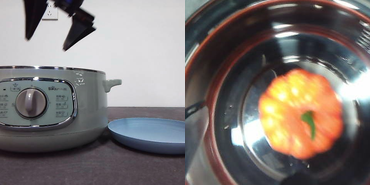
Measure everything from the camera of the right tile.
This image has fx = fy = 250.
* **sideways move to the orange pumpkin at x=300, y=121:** Right 0.4 cm.
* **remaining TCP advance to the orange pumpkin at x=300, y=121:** 6.2 cm.
